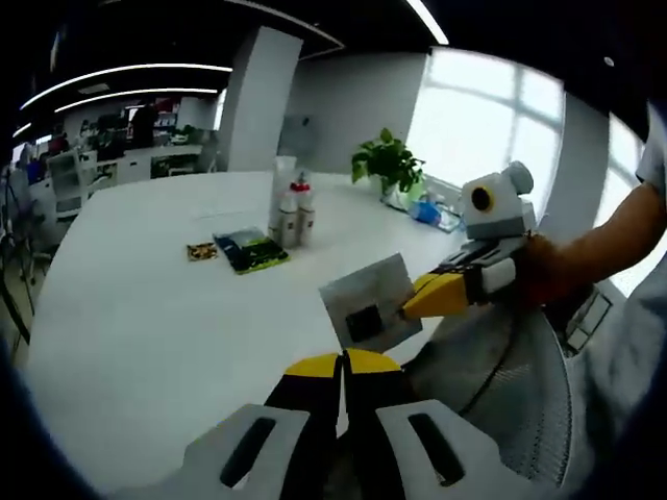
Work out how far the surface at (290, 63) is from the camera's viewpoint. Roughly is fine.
Close to 85 inches.
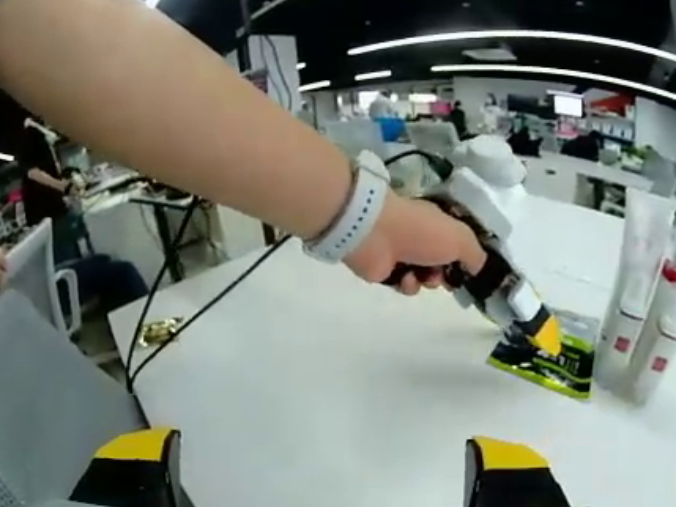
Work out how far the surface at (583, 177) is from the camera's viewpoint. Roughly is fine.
Close to 73 inches.
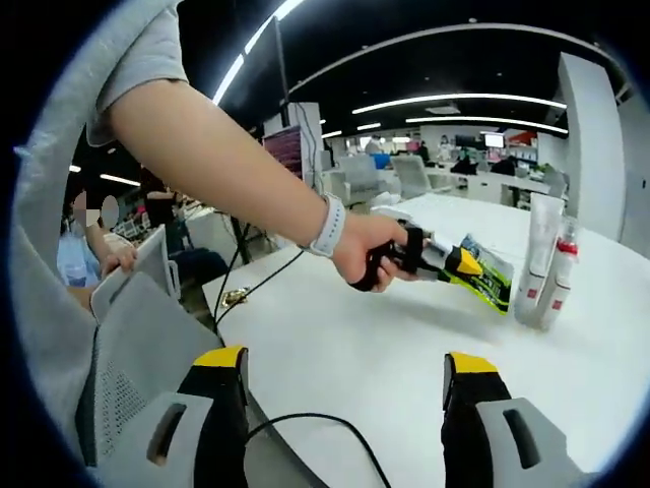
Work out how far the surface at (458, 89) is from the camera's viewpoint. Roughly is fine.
Close to 120 inches.
